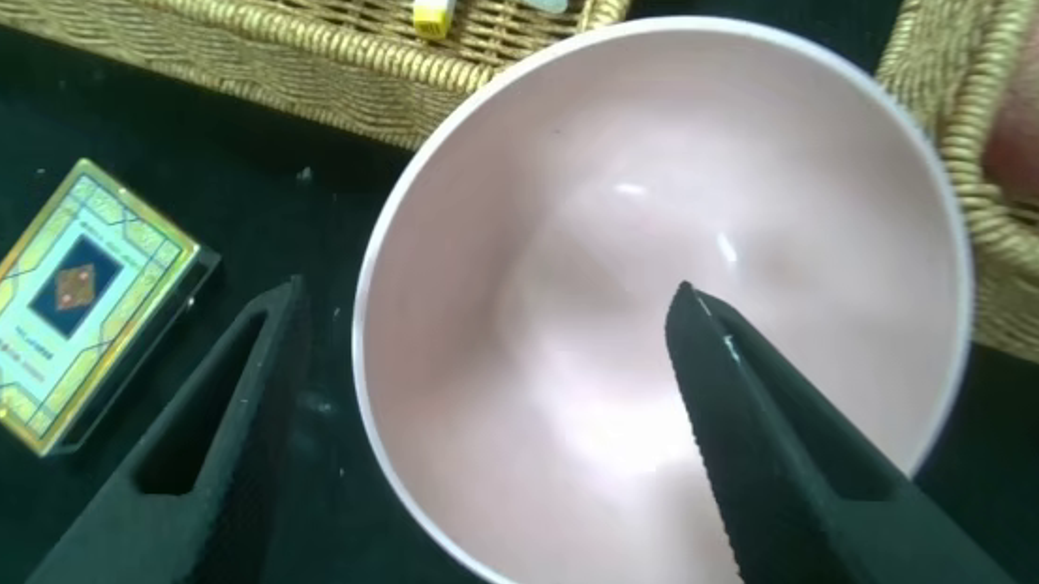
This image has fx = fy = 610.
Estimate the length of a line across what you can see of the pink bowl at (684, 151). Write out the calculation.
Real size: about 14.5 cm
Opposite edges: (403, 503), (909, 118)
Apparent size = sqrt((909 - 403)^2 + (503 - 118)^2) = 636 px
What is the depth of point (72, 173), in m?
0.231
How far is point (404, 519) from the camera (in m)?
0.225
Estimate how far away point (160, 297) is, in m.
0.224
